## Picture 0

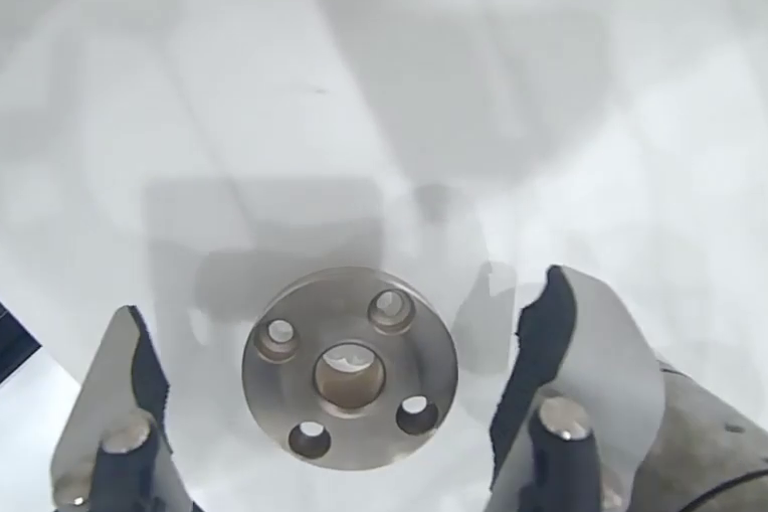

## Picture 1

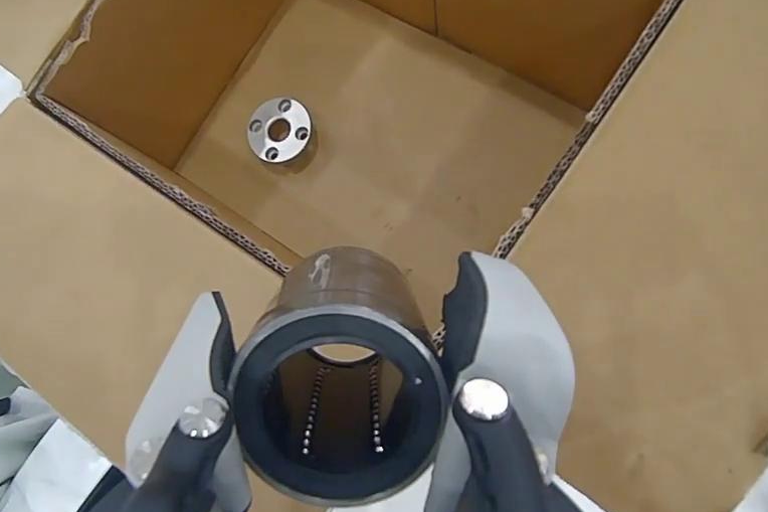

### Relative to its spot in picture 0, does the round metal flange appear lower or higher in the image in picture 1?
Higher.

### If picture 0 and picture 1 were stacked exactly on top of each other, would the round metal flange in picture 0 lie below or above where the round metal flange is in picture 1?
Below.

